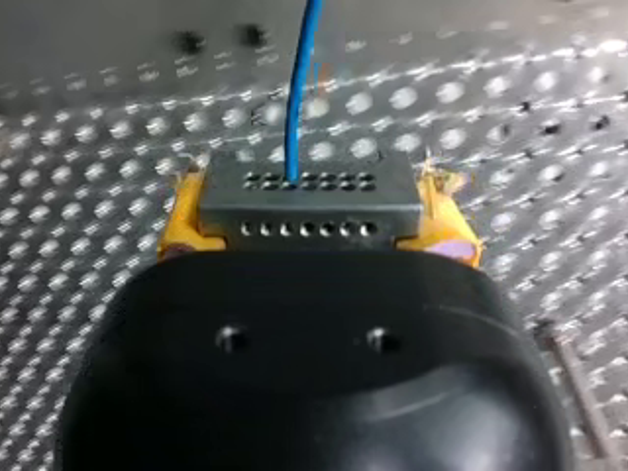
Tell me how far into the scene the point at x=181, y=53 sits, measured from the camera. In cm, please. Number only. 27.7
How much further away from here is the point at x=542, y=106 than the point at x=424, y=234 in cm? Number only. 13.1
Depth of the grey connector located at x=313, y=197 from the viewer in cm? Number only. 12.6
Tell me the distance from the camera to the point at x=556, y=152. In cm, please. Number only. 26.2
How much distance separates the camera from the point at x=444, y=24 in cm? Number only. 25.4
